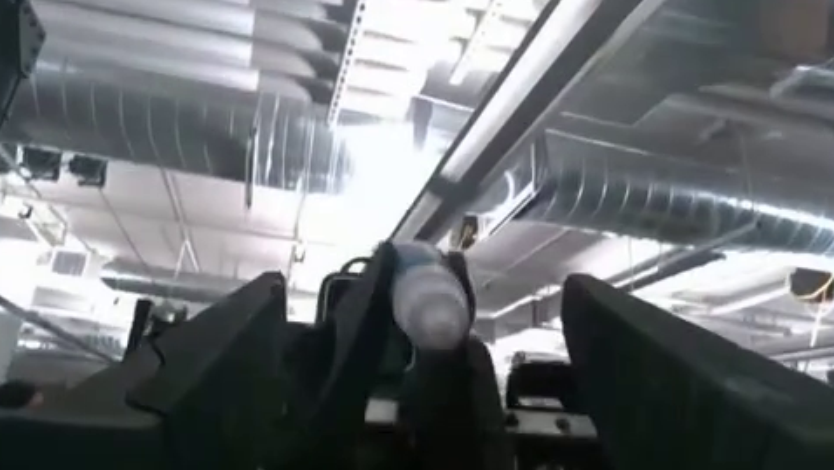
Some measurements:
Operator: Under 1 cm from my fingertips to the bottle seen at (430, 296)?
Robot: no
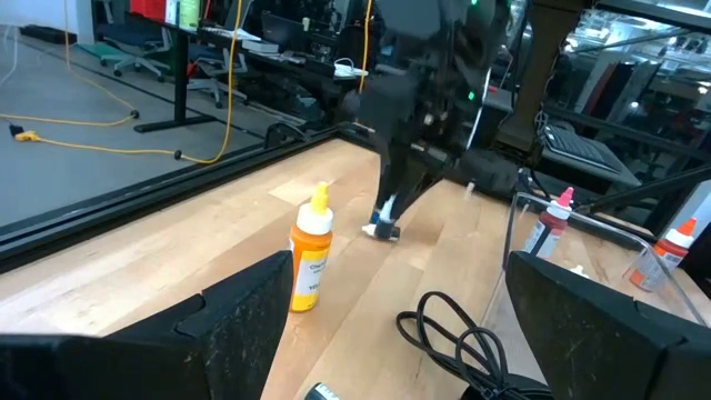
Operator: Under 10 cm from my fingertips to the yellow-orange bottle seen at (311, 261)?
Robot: no
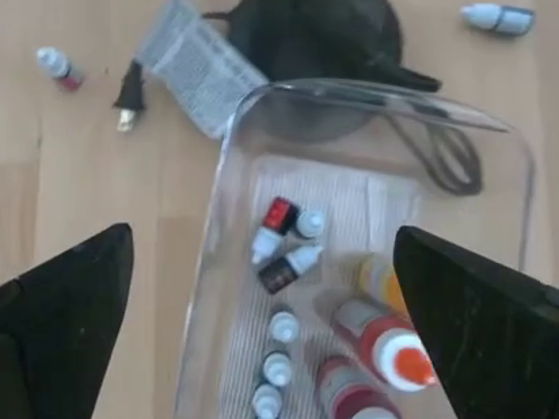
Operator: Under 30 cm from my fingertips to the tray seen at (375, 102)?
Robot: yes
